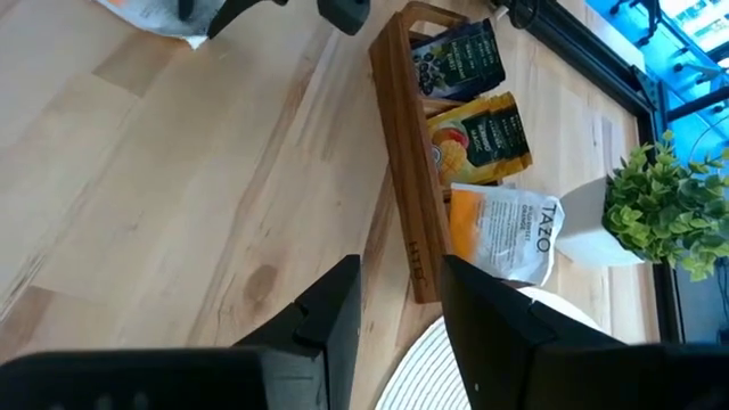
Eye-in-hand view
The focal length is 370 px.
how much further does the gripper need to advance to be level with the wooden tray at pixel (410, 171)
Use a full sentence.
The wooden tray at pixel (410, 171) lies ahead of the gripper tips, along the gripper axis, by 19.4 cm.
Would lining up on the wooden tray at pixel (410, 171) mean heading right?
yes
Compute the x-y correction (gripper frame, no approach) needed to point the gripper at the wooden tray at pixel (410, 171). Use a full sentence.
In the gripper frame, pointing the fingers straight at the wooden tray at pixel (410, 171) calls for a shift of 2.0 cm to the right and 2.3 cm down.
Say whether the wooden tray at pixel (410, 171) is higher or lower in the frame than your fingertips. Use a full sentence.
In the frame, the wooden tray at pixel (410, 171) appears higher than the fingertips.
